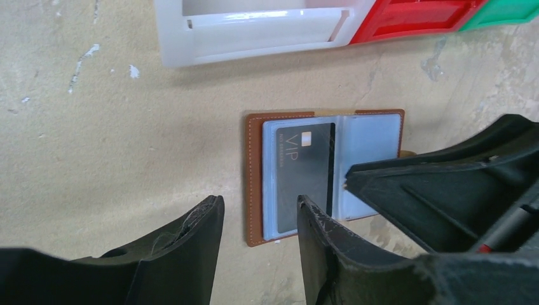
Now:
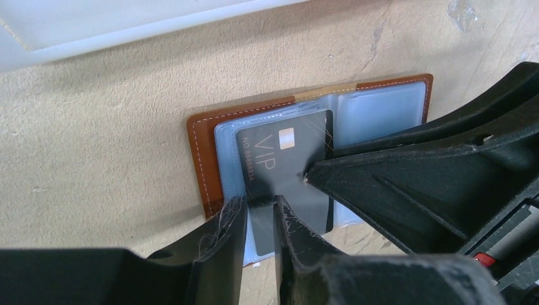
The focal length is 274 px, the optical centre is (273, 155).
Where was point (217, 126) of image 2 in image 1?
[265, 123]
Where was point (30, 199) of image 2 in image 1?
[145, 154]
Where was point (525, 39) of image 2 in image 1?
[480, 92]
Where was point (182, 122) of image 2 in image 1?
[242, 117]
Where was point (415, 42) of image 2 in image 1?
[398, 84]
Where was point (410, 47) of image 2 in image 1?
[395, 87]
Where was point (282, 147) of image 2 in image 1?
[303, 144]
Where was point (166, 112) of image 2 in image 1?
[234, 109]
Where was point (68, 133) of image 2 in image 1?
[177, 114]
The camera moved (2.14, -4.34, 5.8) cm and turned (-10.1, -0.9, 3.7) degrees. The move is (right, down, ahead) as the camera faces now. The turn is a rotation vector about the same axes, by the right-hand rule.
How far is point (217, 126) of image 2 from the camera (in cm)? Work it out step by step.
Match in image 1: (265, 123)
Lens distortion: small
Without the rotation = (265, 123) rotated by (10.1, 0.9, -3.7) degrees = (265, 73)
Disparity in y = 73 - 126 = -53 px
Pixels from centre = 73 - 155 = -82 px
Depth = (focal length · move down - pixels from centre · move ahead) / disparity = (274 · (-4.34) - (-82) · 5.8) / (-53) = (-1189.16 - (-475.6)) / (-53) = -713.56 / (-53) = 13.5 cm
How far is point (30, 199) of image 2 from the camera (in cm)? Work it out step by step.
Match in image 1: (145, 154)
Lens distortion: small
Without the rotation = (145, 154) rotated by (10.1, 0.9, -3.7) degrees = (147, 114)
Disparity in x = 147 - 30 = 117 px
Pixels from centre = 147 - 273 = -126 px
Depth = (focal length · move right - pixels from centre · move ahead) / disparity = (274 · 2.14 - (-126) · 5.8) / 117 = (586.36 - (-730.8)) / 117 = 1317.16 / 117 = 11.3 cm
